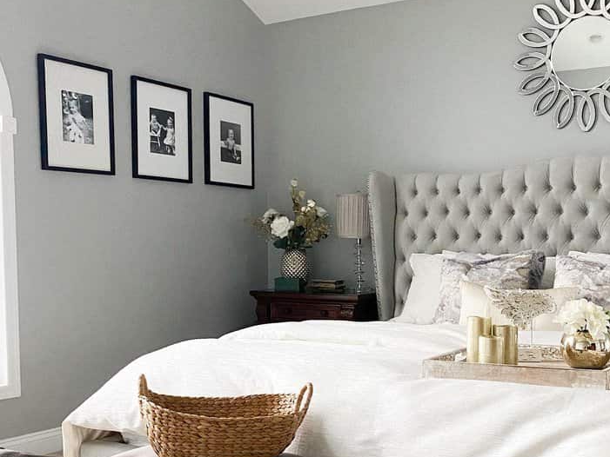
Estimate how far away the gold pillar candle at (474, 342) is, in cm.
276.0
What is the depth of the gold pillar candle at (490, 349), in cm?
271.3
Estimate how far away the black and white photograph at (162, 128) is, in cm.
487.9
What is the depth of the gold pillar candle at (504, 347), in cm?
272.3
